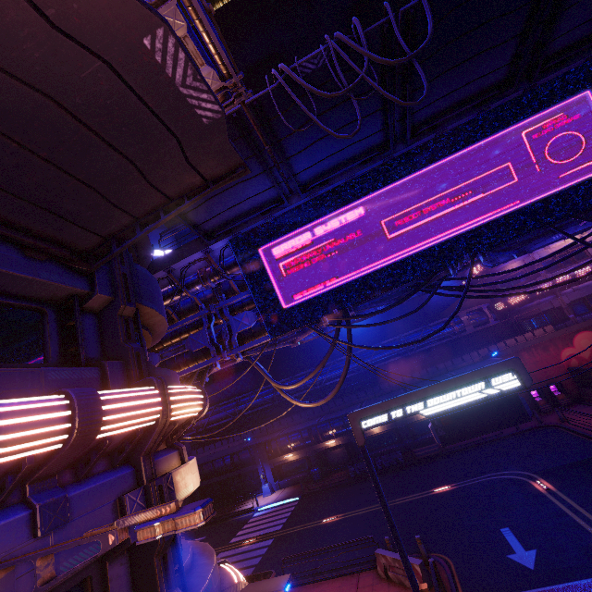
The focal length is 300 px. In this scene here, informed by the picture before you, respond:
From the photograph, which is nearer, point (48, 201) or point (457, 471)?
point (48, 201)

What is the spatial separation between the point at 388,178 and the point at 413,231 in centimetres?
215

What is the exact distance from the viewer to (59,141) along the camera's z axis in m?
4.27

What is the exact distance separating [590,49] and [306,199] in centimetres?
1031

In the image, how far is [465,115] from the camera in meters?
10.4

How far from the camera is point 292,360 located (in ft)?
151

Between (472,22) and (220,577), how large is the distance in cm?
1611

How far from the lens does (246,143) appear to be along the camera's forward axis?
9039 mm

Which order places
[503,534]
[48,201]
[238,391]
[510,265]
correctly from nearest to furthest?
[48,201] < [503,534] < [510,265] < [238,391]

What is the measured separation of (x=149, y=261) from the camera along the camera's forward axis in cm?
1129

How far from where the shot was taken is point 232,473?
33750mm

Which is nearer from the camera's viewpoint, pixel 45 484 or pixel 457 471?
pixel 45 484

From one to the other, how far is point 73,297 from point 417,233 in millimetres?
10357

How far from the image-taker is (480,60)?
907cm

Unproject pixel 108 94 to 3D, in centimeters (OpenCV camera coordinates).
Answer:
(-248, -267, 392)

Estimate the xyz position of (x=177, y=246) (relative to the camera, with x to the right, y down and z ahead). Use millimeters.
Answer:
(-19752, -8224, 49188)

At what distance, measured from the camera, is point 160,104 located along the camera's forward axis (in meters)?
4.23

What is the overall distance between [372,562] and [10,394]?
686 inches

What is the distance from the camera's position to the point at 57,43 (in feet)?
10.9

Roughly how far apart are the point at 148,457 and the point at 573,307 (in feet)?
123

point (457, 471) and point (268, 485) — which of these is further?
point (268, 485)

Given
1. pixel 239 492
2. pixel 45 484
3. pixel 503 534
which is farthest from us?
pixel 239 492

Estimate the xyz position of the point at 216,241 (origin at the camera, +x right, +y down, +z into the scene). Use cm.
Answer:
(-329, -225, 1232)
